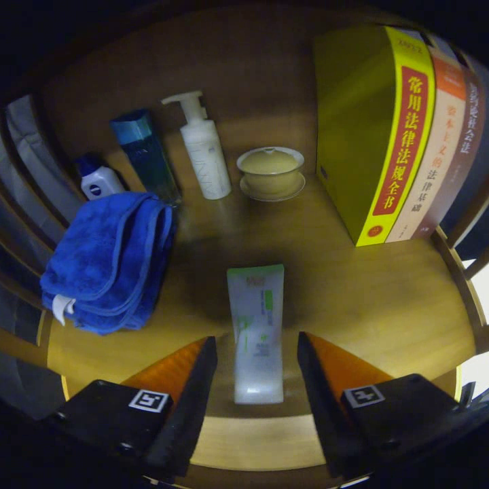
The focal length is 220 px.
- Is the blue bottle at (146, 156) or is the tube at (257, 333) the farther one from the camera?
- The blue bottle.
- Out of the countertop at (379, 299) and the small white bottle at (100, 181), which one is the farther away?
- The small white bottle.
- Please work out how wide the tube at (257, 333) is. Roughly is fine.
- 41mm.
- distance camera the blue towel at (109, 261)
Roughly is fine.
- 188mm.
